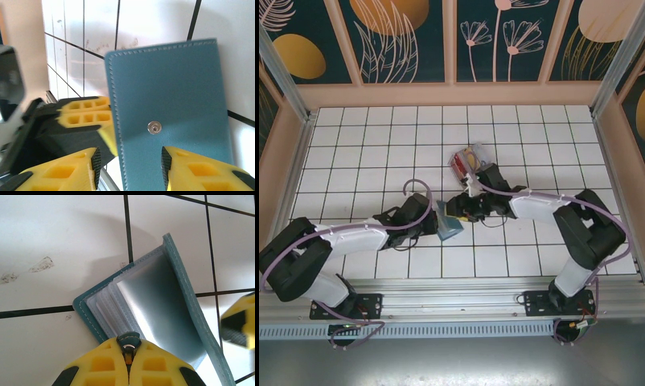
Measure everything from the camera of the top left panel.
Along where the gripper points, the separation between its tips and the snap stud at pixel (155,127) is 1.5 centimeters.
The arm's lateral step to align the jaws with the snap stud at pixel (155,127) is 1.6 centimeters to the right.
